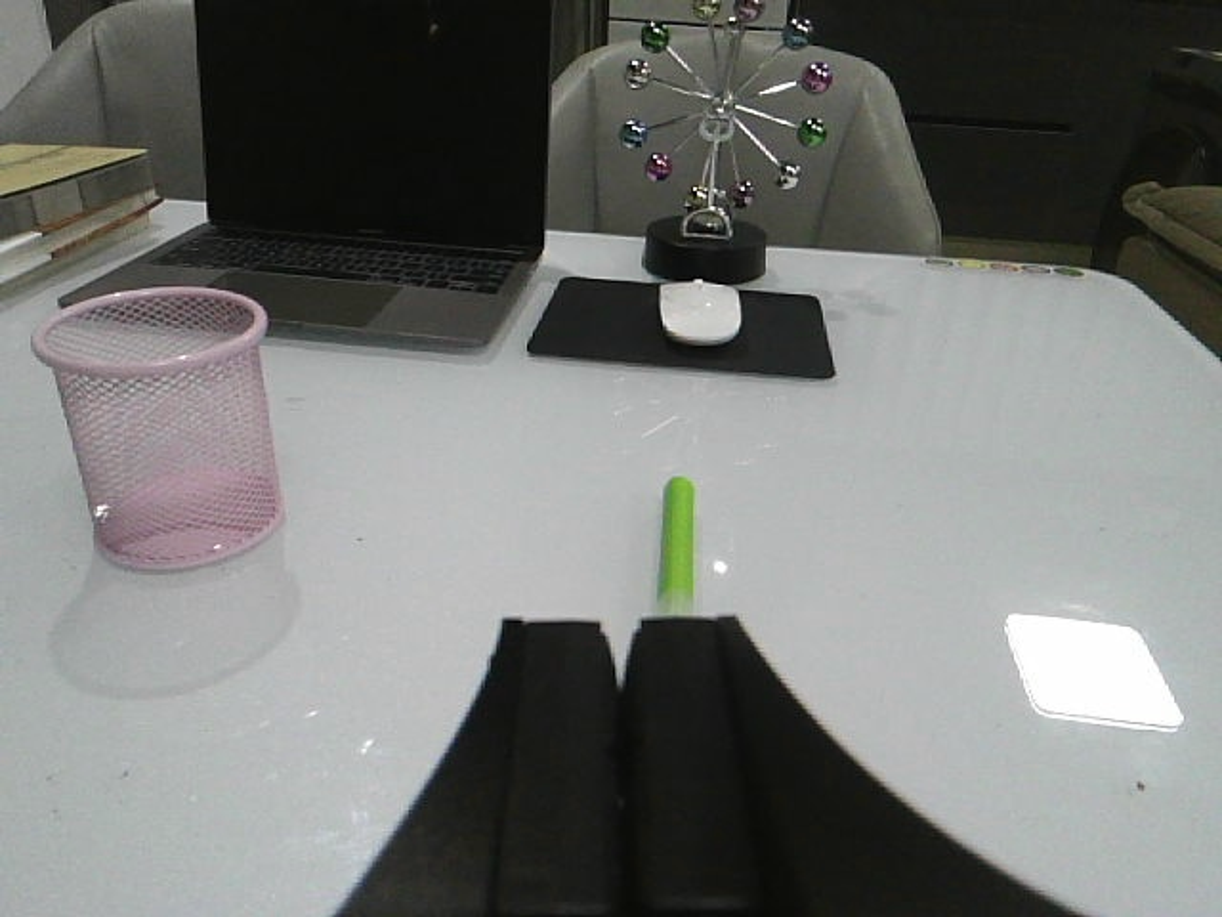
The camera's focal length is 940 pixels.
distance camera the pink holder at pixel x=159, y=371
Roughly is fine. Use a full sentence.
From the lens, the pink holder at pixel x=159, y=371 is about 0.37 meters away.

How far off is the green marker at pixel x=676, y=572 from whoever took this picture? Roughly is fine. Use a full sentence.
The depth of the green marker at pixel x=676, y=572 is 0.40 meters.

